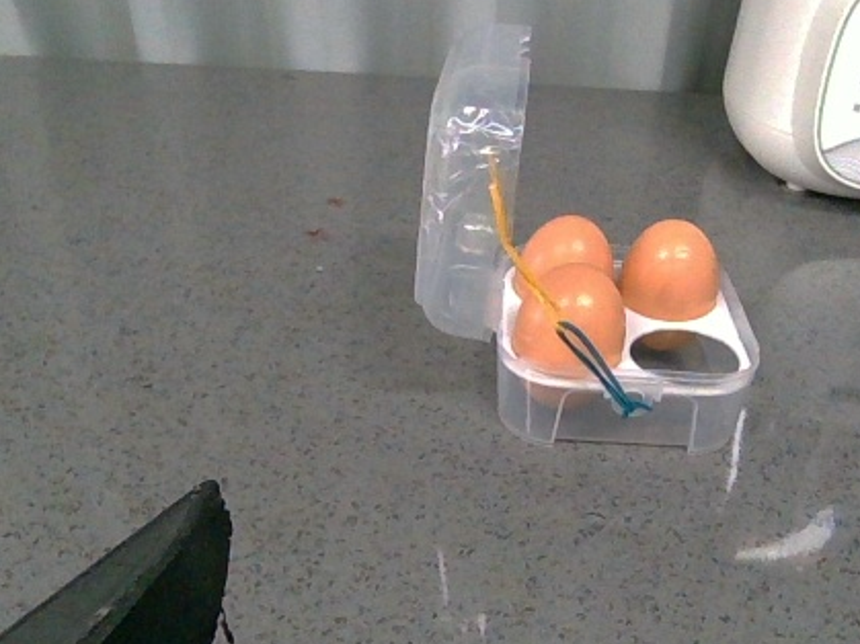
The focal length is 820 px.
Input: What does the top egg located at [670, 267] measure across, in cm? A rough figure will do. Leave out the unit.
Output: 4
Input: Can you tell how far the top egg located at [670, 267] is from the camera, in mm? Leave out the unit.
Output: 323
